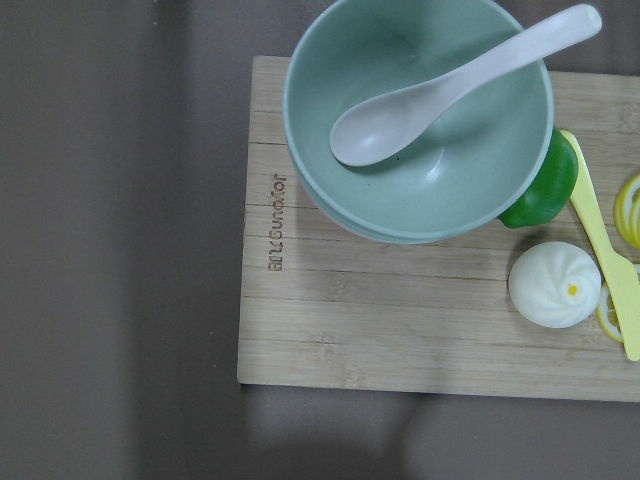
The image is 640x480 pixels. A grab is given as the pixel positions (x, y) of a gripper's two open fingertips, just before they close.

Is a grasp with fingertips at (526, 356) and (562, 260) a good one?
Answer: No

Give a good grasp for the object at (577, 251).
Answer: [[535, 337], [560, 227]]

